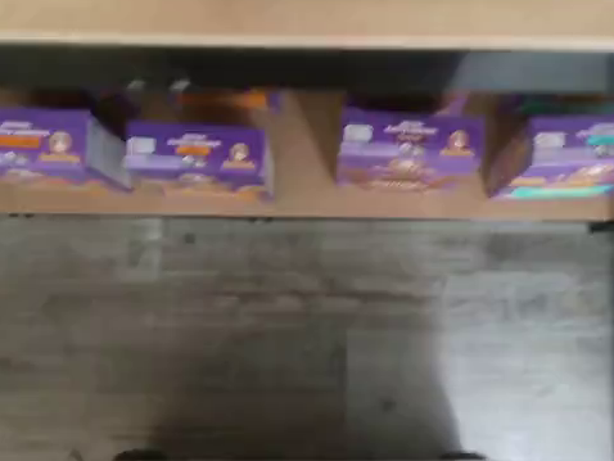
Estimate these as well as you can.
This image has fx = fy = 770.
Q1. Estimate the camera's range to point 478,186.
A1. 95.8cm

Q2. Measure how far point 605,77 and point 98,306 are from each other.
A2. 81.5cm

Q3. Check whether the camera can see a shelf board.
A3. Yes

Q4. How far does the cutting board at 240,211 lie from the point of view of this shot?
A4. This photo doesn't show any cutting board.

